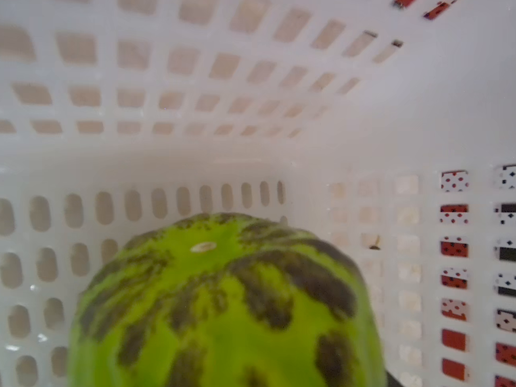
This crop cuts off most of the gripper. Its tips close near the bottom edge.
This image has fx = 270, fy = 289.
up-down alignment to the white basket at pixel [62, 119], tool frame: Up by 79 mm.
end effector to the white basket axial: 16 mm.
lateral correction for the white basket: Left by 49 mm.
